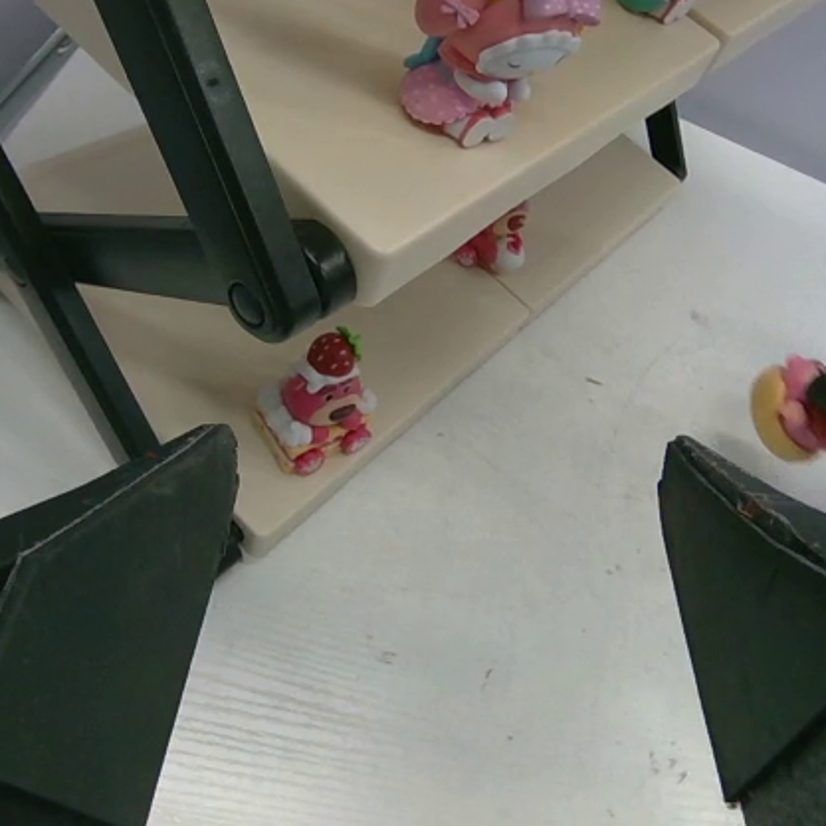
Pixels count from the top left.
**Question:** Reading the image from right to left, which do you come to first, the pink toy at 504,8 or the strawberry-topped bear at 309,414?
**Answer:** The pink toy

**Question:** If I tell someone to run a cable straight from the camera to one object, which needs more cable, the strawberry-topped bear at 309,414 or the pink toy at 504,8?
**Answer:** The strawberry-topped bear

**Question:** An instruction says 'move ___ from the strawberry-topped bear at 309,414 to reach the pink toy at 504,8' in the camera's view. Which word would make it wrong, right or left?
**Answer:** Left

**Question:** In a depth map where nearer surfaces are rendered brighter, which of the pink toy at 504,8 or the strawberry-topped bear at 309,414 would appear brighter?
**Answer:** The pink toy

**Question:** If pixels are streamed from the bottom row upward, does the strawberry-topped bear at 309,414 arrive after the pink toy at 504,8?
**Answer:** No

